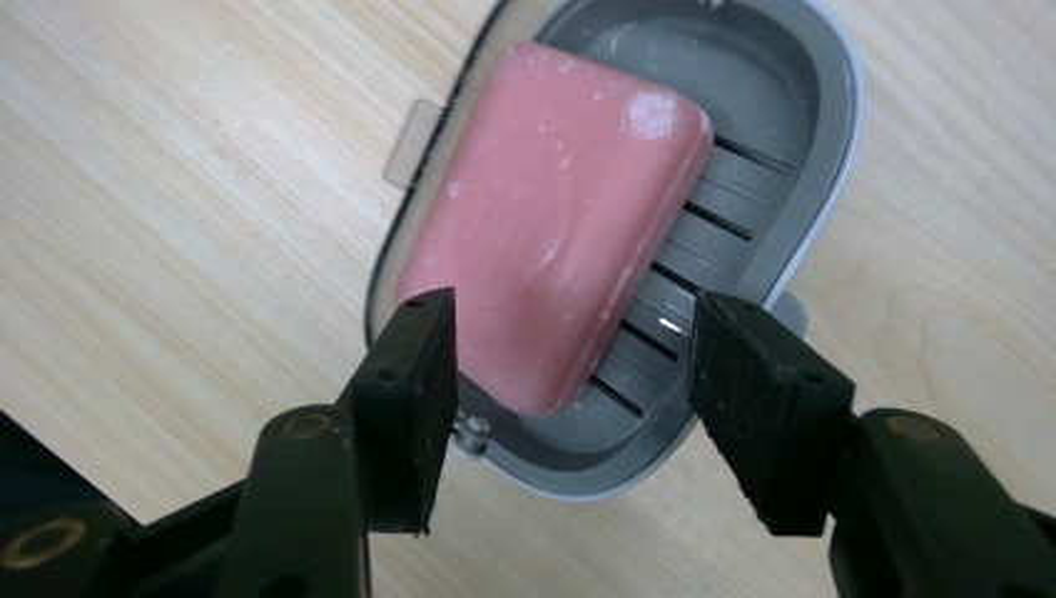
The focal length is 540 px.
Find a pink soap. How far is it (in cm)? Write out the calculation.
Pixel: (554, 218)
Opposite edges: (468, 378), (621, 73)
Size in the image = sqrt((621 - 468)^2 + (378 - 73)^2) = 341 px
Real size: about 8.6 cm
Depth = focal length * real size / size in the image = 540 * 8.6 / 341 = 13.6 cm
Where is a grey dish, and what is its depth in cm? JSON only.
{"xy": [798, 188], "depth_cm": 12.8}
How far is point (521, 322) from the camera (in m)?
0.142
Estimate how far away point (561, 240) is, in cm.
13.7
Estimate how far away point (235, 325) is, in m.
0.197
